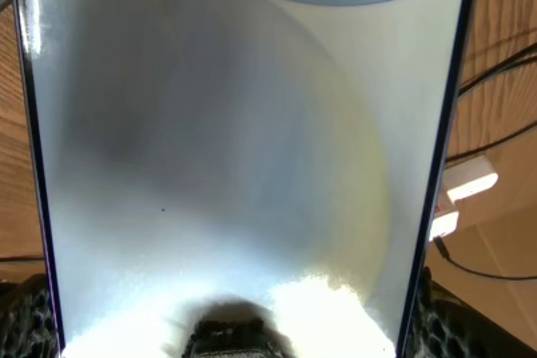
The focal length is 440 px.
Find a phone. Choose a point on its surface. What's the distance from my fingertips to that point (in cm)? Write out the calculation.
Where the fingertips would meet: at (235, 298), depth ≈ 9.5 cm
Phone: at (243, 30), depth ≈ 7.1 cm
Forward = object depth - fingertip depth = 7.1 - 9.5 = -2.4 cm
Right of the fingertips ≈ 0.2 cm
Down from the fingertips ≈ -5.3 cm
Straight-line distance = √(forward² + right² + down²) = √((-2.4)² + 0.2² + (-5.3)²) = 5.8 cm
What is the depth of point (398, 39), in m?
0.071
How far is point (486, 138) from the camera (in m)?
0.429
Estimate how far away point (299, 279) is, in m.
0.087
